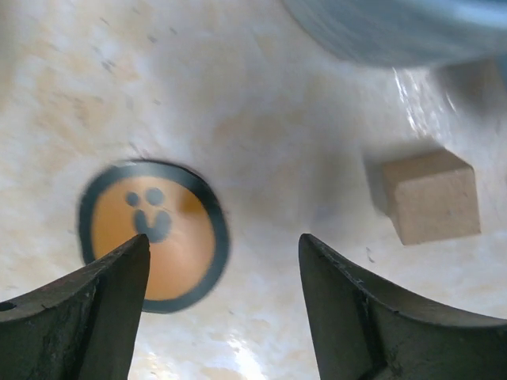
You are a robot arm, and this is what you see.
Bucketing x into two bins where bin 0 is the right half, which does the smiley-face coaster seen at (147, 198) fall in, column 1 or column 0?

column 1

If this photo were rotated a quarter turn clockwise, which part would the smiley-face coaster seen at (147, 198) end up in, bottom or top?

top

